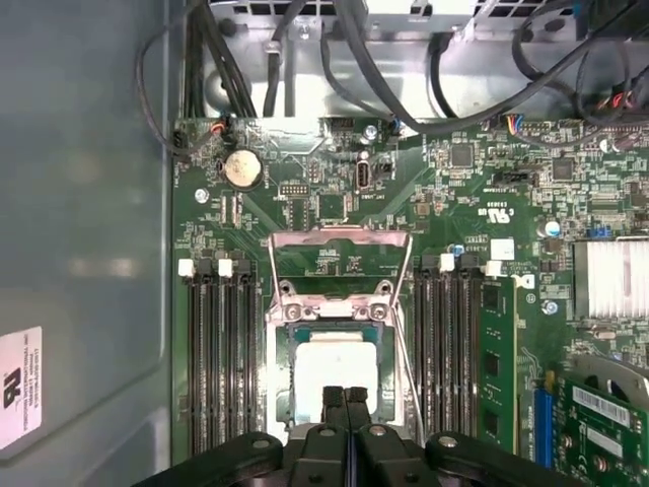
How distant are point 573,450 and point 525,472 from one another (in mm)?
138

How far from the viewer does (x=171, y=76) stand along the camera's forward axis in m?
0.224

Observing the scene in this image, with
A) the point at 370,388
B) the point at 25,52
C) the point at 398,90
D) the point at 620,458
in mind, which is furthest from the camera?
the point at 398,90

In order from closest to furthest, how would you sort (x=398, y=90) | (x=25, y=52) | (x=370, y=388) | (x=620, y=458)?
(x=25, y=52)
(x=620, y=458)
(x=370, y=388)
(x=398, y=90)

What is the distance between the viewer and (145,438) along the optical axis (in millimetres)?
196

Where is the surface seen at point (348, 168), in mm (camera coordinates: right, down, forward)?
(15, -44, 226)

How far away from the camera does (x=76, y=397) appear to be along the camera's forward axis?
0.453ft

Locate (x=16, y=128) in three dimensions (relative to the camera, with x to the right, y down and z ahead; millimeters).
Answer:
(-81, -32, 106)

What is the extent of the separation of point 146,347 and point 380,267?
0.418ft

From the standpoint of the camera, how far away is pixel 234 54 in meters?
0.244

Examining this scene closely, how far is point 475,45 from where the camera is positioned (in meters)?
0.243

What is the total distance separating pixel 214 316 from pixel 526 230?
0.592 ft

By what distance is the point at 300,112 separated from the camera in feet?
0.788

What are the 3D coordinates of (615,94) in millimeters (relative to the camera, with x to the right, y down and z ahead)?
(165, -86, 223)

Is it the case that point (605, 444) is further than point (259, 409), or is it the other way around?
point (259, 409)

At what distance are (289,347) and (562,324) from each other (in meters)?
0.153

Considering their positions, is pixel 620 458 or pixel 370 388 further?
pixel 370 388

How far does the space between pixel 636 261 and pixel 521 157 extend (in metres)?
0.084

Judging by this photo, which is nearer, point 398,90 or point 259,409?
point 259,409

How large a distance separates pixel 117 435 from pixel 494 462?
0.148 metres

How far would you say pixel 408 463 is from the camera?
9.2cm

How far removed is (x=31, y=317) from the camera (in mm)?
116

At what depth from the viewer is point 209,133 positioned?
0.677ft
